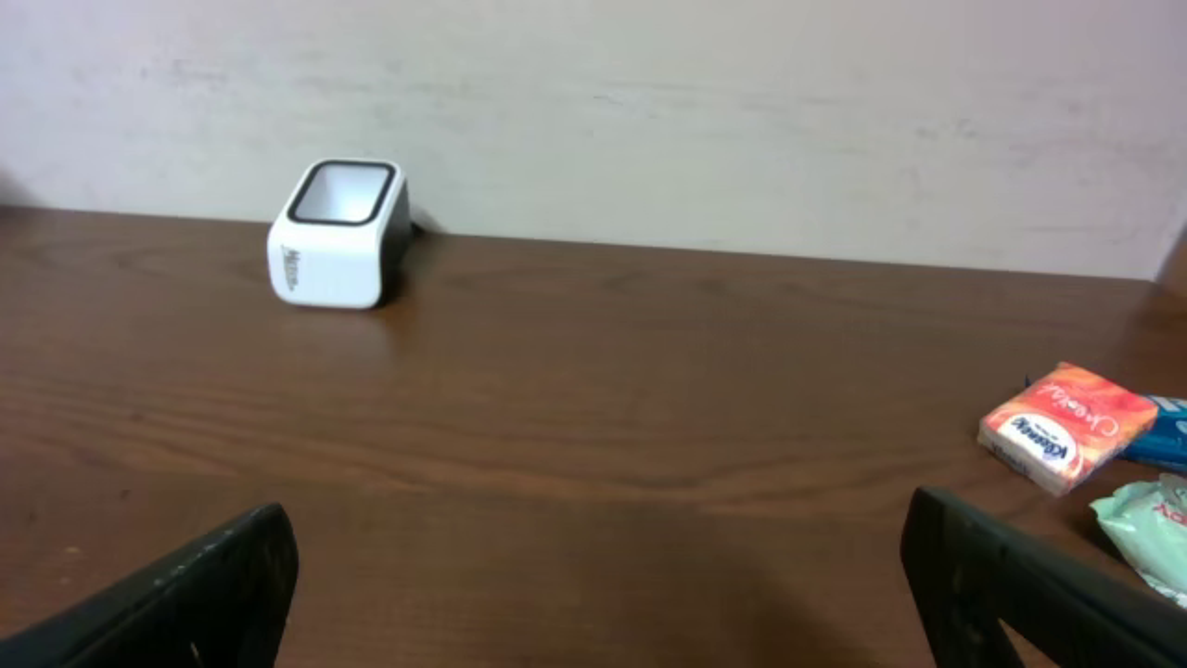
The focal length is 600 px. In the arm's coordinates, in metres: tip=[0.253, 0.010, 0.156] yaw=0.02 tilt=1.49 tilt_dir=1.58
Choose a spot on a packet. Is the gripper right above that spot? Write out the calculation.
Packet: at (1143, 511)
Spot straight below the gripper: below the image
Error right in the image ~ 0.270 m
Error up in the image ~ 0.144 m
Image right, in the arm's axes = (cos(yaw), sin(yaw)) = (cos(0.02), sin(0.02)) = (1.000, 0.020)
Image up, in the arm's axes = (-sin(yaw), cos(yaw)) = (-0.020, 1.000)
Move = error right * image right + error up * image up = 0.270 * (1.000, 0.020) + 0.144 * (-0.020, 1.000) = (0.267, 0.149) m
Target = tip + move = (0.253, 0.010) + (0.267, 0.149) = (0.520, 0.159) m
Length of the move = sqrt(0.267**2 + 0.149**2) = 0.306 m
Lined up (within 0.02 m)? 0.306 >= 0.02, so no
